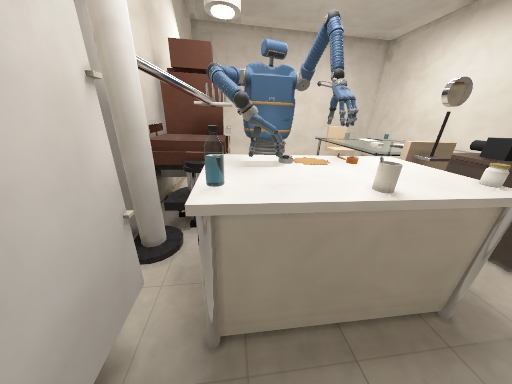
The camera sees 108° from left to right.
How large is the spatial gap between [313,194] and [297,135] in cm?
479.4

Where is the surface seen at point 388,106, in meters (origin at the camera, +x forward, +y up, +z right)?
(4.626, 2.122, 3.289)

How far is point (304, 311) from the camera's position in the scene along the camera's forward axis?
2.973ft

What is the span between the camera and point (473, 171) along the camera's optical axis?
1594 millimetres

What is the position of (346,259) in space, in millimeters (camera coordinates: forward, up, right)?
(809, -293, 393)

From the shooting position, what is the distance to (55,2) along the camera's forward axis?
1.390 feet

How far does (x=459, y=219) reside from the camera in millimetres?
807

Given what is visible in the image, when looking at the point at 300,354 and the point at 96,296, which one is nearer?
the point at 96,296

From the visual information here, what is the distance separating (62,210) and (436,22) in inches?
233.70

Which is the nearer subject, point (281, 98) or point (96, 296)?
point (96, 296)

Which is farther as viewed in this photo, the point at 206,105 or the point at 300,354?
the point at 206,105

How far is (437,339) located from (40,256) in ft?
5.266

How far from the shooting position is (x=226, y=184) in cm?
74.3

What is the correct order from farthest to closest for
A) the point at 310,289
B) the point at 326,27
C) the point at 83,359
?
the point at 326,27
the point at 310,289
the point at 83,359

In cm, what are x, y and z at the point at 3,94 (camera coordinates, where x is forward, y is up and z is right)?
(32.4, 16.9, -43.9)

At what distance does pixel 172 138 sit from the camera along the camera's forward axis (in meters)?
1.836

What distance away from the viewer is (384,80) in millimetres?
4735

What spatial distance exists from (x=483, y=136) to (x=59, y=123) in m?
4.749

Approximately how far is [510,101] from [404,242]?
12.284 feet

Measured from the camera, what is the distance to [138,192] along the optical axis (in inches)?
49.81

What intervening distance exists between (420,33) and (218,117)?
478.3 cm

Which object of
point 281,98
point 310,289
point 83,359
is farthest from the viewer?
point 281,98

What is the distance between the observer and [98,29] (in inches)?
36.68
